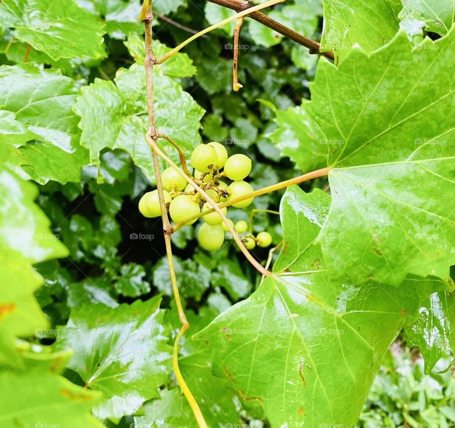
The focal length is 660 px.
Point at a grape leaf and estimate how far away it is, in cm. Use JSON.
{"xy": [130, 116], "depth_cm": 43.0}
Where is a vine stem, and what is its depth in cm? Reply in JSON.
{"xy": [259, 193], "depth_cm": 32.3}
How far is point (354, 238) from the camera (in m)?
0.303
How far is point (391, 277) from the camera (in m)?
0.305
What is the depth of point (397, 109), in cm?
30.8
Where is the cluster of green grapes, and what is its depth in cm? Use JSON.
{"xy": [213, 189], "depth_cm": 36.0}
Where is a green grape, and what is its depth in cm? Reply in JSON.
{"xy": [152, 203], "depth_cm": 35.8}
